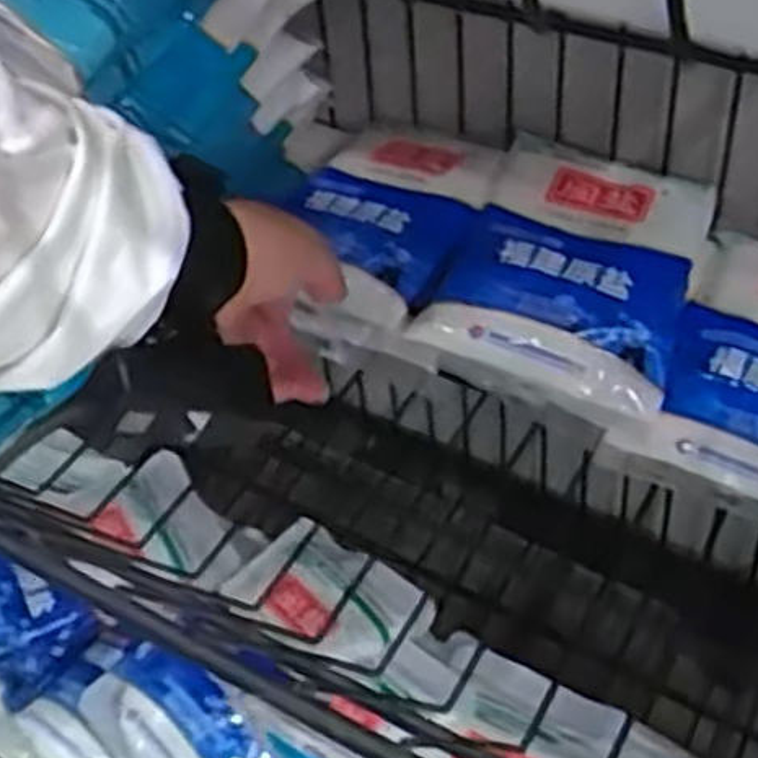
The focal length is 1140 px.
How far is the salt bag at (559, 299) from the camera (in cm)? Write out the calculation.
Endpoints: (406, 327), (662, 399)
Physical size ≈ 13.5 cm
Size in pixels = √((662 − 406)² + (399 − 327)²) = 266 px
Depth = focal length × physical size ÷ size in pixels = 1140 × 13.5 ÷ 266 = 57.9 cm
